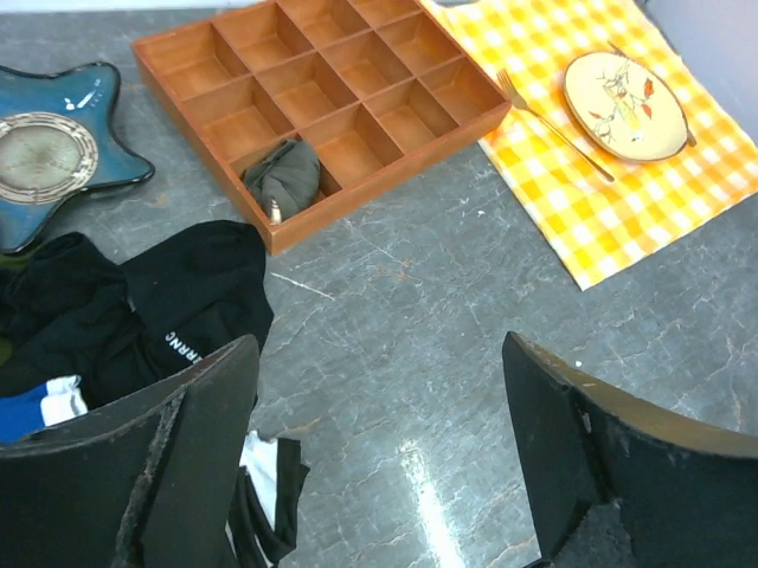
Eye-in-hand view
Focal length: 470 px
Estimate how far the cloth @ (288,174) sits to the left or right of the gripper tips. [centimeters] Round it.

Left: 9 cm.

How far past the fingertips, in the pointing direction, is the cloth @ (288,174) (centimeters)? Round it.

~29 cm.

